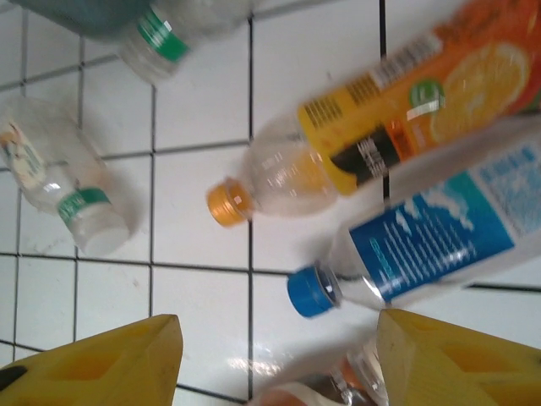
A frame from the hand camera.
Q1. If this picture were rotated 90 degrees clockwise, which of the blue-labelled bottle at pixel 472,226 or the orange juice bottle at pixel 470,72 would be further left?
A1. the blue-labelled bottle

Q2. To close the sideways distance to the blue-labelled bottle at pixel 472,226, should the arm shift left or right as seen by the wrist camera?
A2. right

